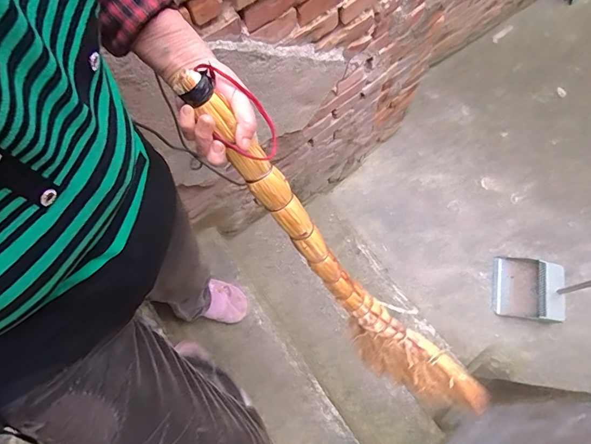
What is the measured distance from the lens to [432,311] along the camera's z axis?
1662 mm

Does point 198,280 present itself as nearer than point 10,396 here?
No

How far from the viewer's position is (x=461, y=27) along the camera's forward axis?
1.972 metres

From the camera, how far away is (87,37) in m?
0.245

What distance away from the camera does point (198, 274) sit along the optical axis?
709mm

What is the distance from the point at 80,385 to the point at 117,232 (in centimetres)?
16.2

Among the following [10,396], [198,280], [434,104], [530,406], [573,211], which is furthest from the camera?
[434,104]

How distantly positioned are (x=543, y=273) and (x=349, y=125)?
1.073 m

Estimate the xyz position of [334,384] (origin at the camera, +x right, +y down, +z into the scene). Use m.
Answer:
(0.129, 0.531, 1.263)

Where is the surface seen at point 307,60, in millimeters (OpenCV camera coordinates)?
(28, -387, 925)

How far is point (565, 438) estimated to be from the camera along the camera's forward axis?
31.32 inches

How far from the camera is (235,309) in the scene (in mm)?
1123

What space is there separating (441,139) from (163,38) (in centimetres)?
183.7

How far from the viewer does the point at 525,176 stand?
1.950m

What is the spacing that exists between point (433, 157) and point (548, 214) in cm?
60.5

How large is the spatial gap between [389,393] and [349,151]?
90.9 cm

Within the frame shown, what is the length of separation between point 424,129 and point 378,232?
66.3cm

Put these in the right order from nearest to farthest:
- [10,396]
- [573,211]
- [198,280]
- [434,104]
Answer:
[10,396], [198,280], [573,211], [434,104]

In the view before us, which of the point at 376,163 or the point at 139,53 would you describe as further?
the point at 376,163

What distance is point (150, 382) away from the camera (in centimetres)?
43.7

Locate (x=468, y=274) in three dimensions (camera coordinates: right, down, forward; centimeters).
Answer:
(77.4, 23.6, 172.4)

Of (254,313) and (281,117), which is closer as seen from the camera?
(281,117)

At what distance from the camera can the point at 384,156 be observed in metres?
1.887
